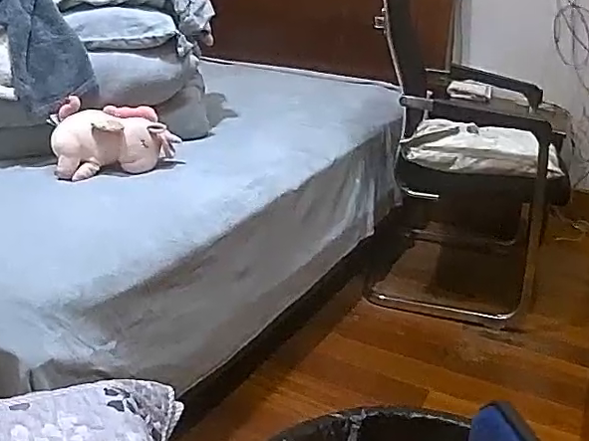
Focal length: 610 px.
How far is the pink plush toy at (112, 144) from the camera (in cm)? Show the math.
Real span: about 30.6 cm
Edge pixels: (51, 134), (174, 154)
Span in the image = sqrt((174 - 51)^2 + (154 - 134)^2) = 125 px
Distance = focal length * real span / span in the image = 610 * 30.6 / 125 = 149.3 cm
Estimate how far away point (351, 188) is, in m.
1.704
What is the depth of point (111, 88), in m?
1.573
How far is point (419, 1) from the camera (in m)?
2.227
